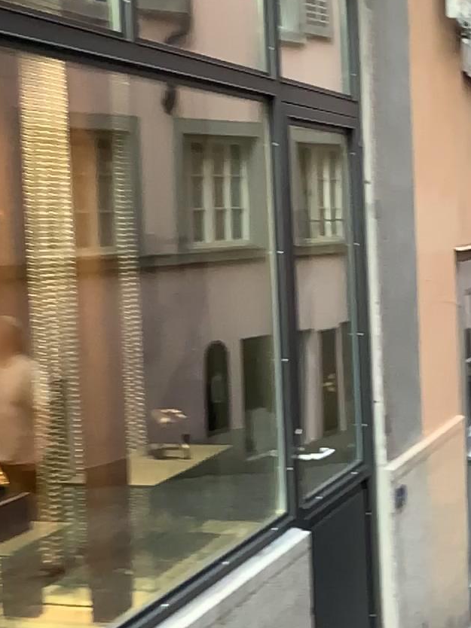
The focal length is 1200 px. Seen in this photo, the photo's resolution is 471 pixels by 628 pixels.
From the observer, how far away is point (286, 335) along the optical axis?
425cm

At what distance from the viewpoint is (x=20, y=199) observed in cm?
370

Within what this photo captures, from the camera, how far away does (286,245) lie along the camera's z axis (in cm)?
423

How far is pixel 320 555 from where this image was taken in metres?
4.47

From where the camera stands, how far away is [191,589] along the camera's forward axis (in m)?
3.45

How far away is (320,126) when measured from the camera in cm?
437

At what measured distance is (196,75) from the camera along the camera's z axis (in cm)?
344

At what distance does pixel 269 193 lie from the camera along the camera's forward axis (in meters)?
4.18
